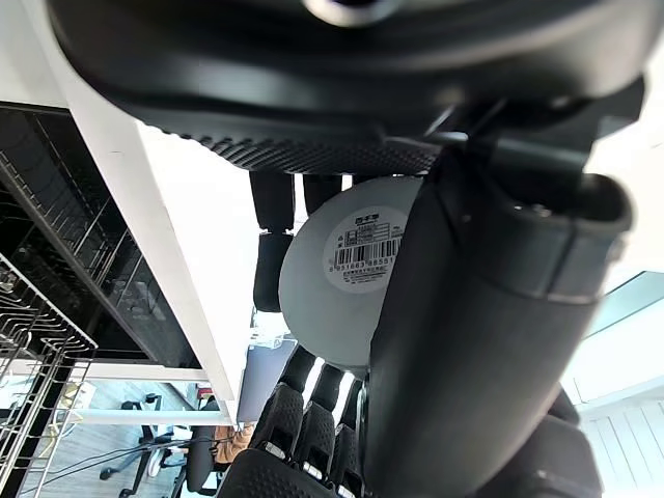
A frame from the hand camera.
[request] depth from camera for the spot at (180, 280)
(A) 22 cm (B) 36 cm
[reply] B
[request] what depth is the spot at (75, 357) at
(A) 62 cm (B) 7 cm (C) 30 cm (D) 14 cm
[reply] A
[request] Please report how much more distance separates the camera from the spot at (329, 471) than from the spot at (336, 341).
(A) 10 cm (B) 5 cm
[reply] B
